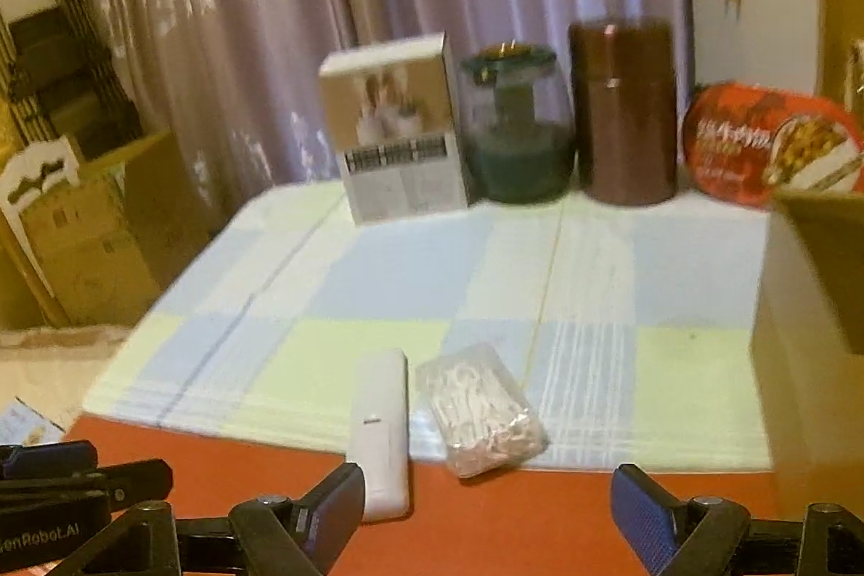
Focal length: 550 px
To bring the white remote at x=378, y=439 into the middle of the view after focusing on the glossy brown cylindrical canister, should I tell the operator to pan left or right? Left
If this photo were turned upside down, would the glossy brown cylindrical canister show up to the right or left of the white remote? Left
